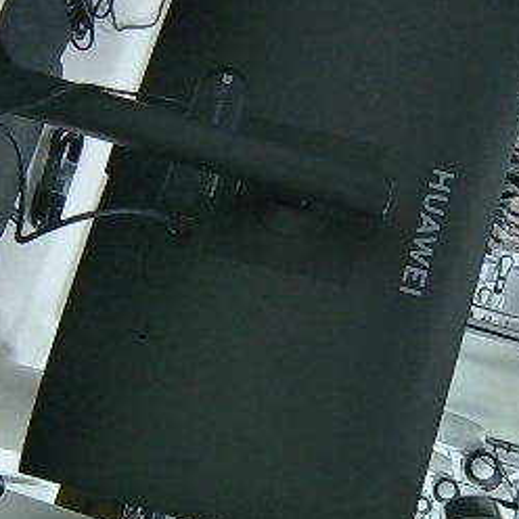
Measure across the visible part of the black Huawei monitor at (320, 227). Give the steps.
Physical size ≈ 31.4 cm
Opposite edges: (110, 170), (476, 270)
Size in the image = sqrt((476 - 110)^2 + (270 - 170)^2) = 379 px
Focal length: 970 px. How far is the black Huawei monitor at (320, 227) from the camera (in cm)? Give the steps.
Distance from the camera = focal length * physical size / size in the image = 970 * 31.4 / 379 = 80.4 cm
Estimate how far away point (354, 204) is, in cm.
71.6
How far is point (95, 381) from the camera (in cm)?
76.4
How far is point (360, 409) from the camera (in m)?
0.74
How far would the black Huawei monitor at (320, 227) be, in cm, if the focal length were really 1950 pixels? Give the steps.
Distance from the camera = focal length * physical size / size in the image = 1950 * 31.4 / 379 = 161.6 cm
